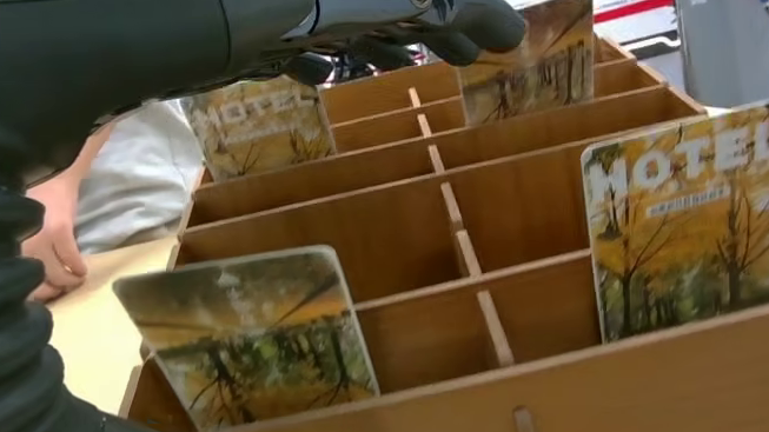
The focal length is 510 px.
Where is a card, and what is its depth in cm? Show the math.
Pixel: (245, 320)
Endpoints: (157, 357), (355, 315)
Size in pixels = √((355 - 157)² + (357 - 315)²) = 202 px
Real size ≈ 5.1 cm
Depth = focal length · real size / size in pixels = 510 · 5.1 / 202 = 12.9 cm
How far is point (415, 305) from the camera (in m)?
0.144
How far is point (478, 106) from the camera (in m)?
0.208
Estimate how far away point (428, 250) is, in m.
0.194
